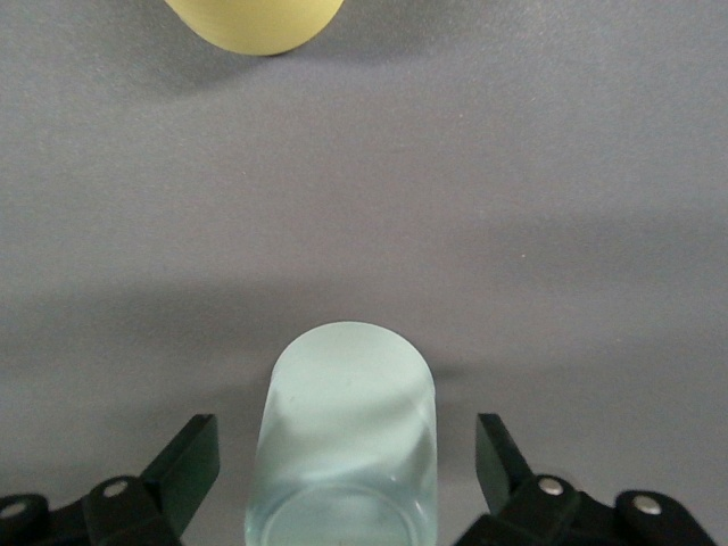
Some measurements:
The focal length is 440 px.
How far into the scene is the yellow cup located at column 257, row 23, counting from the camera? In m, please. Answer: 0.15 m
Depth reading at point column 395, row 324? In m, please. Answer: 0.20 m
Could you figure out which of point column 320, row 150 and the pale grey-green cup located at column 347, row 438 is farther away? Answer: point column 320, row 150
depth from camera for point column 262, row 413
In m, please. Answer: 0.21 m
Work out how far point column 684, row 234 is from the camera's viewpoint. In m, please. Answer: 0.19 m
